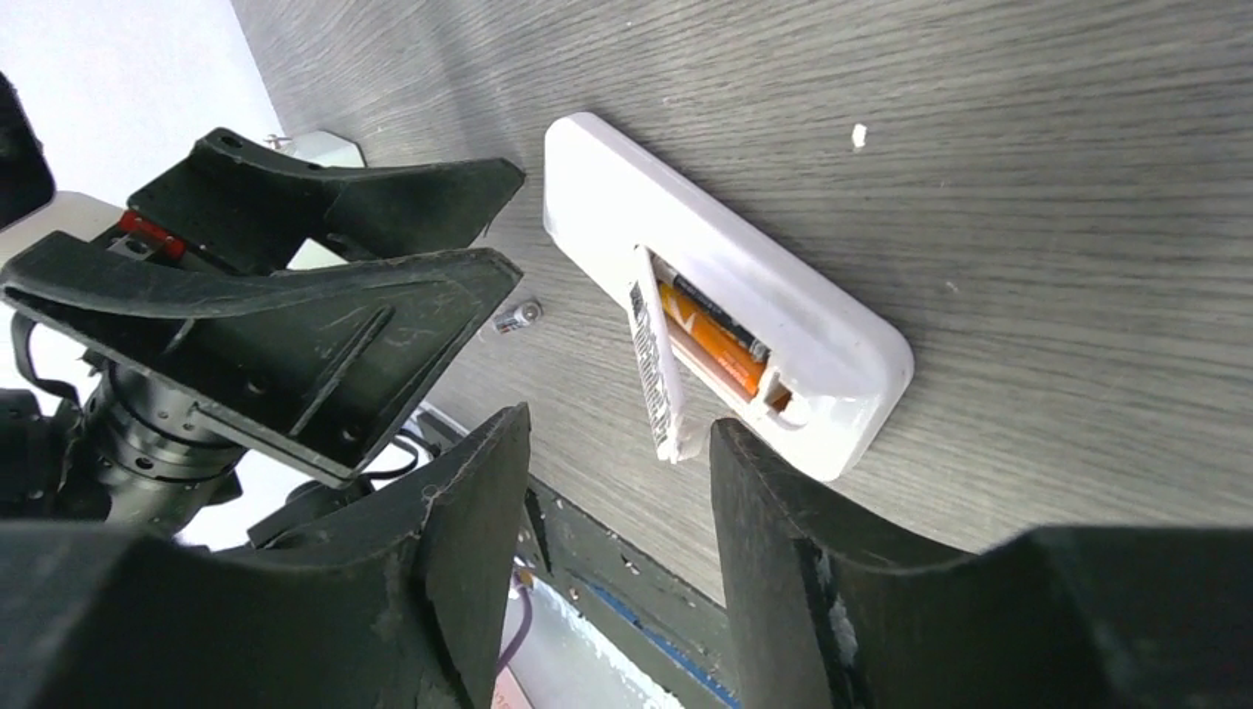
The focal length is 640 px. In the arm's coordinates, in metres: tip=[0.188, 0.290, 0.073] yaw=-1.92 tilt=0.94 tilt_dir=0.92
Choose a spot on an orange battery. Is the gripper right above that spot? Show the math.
Orange battery: at (715, 340)
Where the gripper would land: (737, 366)
Error right in the picture ~ -0.009 m
Error up in the picture ~ 0.003 m
Picture right, in the arm's axes = (cos(yaw), sin(yaw)) = (cos(-1.92), sin(-1.92)) = (-0.342, -0.940)
Picture up, in the arm's axes = (-sin(yaw), cos(yaw)) = (0.940, -0.342)
Move = error right * picture right + error up * picture up = -0.009 * (-0.342, -0.940) + 0.003 * (0.940, -0.342) = (0.006, 0.007) m
Target = tip + move = (0.188, 0.290) + (0.006, 0.007) = (0.194, 0.297) m
Distance to move = sqrt(0.006**2 + 0.007**2) = 0.009 m
Lined up (within 0.02 m)? 0.009 < 0.02, so yes
